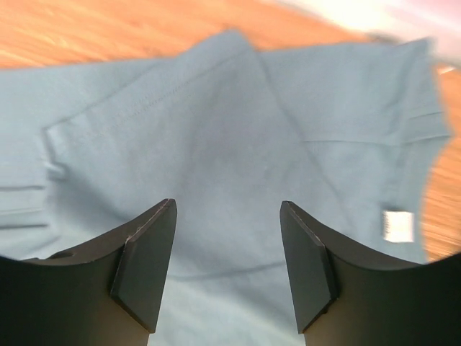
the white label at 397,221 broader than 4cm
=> no
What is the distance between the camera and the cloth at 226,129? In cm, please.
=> 23.5cm
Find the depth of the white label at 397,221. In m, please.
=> 0.243m
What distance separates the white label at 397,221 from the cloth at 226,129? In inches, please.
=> 6.6in
